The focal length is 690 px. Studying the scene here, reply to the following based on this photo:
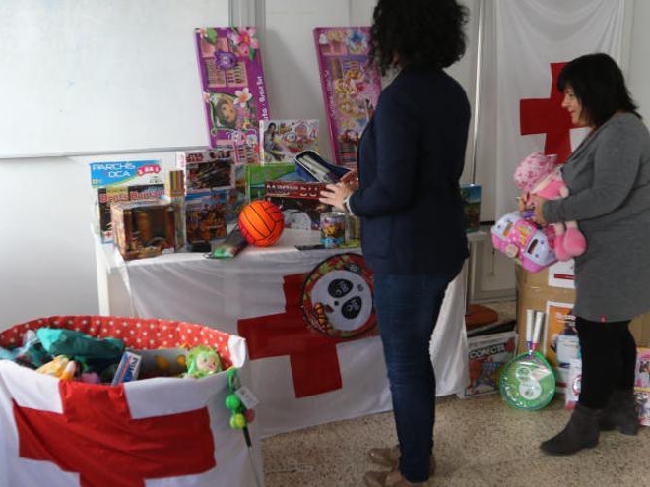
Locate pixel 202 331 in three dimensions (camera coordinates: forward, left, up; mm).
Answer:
(1774, 315, -225)

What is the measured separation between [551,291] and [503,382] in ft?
1.26

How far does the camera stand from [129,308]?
6.98ft

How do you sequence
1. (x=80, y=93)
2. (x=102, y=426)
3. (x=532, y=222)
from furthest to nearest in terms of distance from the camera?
(x=80, y=93) > (x=532, y=222) > (x=102, y=426)

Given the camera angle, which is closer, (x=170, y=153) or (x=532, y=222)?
(x=532, y=222)

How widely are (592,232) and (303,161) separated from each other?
92 cm

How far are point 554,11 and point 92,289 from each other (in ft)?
8.06

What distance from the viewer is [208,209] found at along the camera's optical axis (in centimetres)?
223

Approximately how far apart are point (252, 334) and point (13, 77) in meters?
1.46

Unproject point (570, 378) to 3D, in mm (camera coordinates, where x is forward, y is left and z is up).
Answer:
(2504, -880, -483)

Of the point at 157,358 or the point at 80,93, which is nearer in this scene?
the point at 157,358

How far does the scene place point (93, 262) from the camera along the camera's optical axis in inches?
118

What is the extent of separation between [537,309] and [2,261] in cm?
218

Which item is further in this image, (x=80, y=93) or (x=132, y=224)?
(x=80, y=93)

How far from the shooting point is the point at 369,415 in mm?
2455

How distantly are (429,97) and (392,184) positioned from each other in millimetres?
219

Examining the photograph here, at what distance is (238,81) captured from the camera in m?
2.91

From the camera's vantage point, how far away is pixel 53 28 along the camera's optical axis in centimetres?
273

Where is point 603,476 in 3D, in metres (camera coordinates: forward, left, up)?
(2.11, -0.84, -0.71)

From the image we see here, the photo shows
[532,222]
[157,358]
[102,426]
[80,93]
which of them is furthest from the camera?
[80,93]

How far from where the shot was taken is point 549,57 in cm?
326

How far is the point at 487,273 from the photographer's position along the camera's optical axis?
11.9 ft

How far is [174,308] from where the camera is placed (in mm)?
2143
